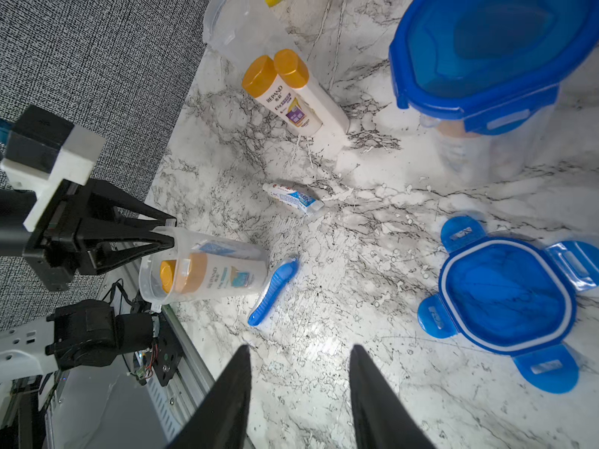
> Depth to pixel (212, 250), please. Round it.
Close to 29 centimetres.
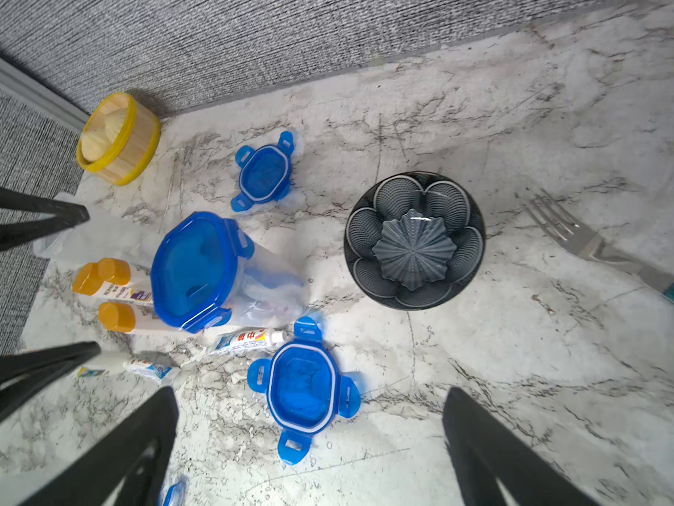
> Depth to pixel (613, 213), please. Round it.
Close to 26 centimetres.
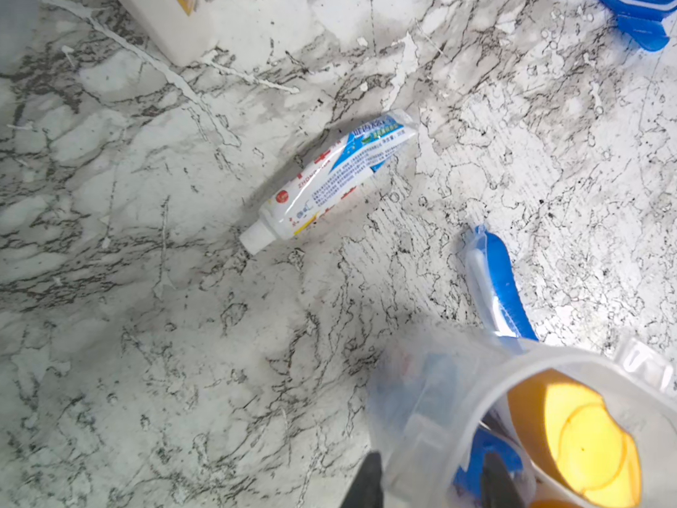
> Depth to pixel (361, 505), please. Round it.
Close to 8 centimetres.
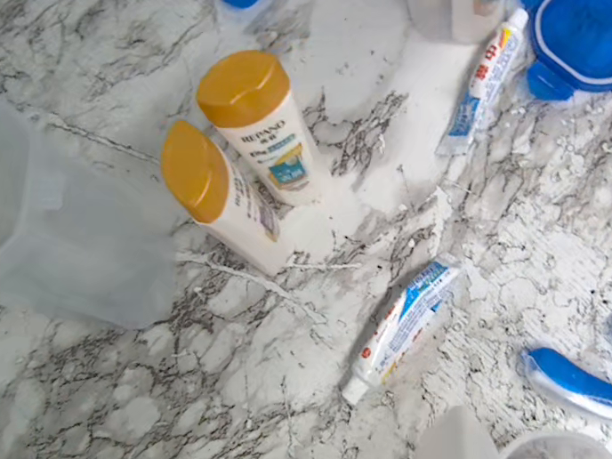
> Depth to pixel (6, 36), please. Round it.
Close to 47 centimetres.
